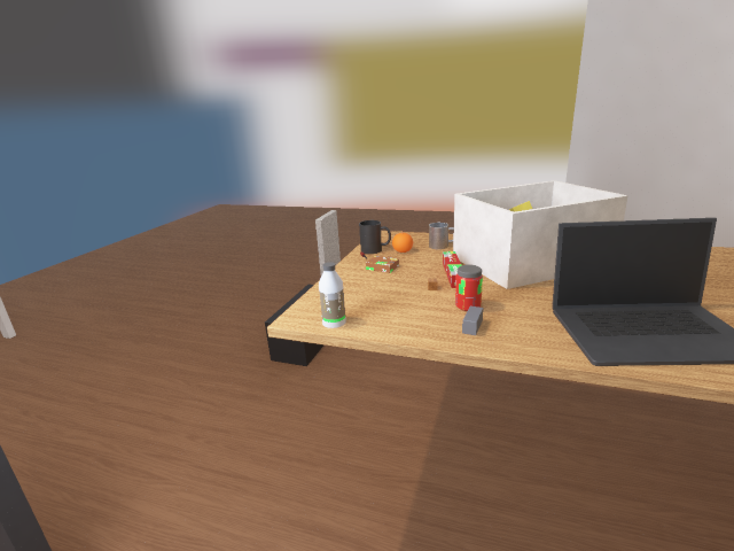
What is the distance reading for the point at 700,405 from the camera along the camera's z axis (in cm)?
206.9

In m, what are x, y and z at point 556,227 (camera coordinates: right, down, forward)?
(0.534, -0.134, 1.205)

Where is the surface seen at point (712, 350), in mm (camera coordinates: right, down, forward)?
(703, 153, 871)

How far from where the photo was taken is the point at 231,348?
2.79m

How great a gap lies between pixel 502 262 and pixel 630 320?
34.7 cm

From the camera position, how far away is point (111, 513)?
168.4cm

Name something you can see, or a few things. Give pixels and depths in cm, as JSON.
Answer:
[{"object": "mug", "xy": [372, 237], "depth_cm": 153.2}, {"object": "box", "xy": [451, 266], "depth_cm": 129.0}, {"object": "laptop", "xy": [639, 293], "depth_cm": 104.8}, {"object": "jar", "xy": [468, 287], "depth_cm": 107.8}]

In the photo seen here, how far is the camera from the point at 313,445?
77.16 inches

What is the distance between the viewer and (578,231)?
1.01m

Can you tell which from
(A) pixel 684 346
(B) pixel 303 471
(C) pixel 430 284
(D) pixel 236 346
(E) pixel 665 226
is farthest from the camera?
(D) pixel 236 346

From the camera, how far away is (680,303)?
1049 mm

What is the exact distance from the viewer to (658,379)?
2.672 feet

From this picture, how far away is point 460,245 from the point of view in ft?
4.67

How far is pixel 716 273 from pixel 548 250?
499 millimetres

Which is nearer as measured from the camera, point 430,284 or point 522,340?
point 522,340

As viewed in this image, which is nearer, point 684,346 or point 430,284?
point 684,346

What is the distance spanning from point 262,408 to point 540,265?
1608mm

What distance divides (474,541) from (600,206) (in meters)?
1.20
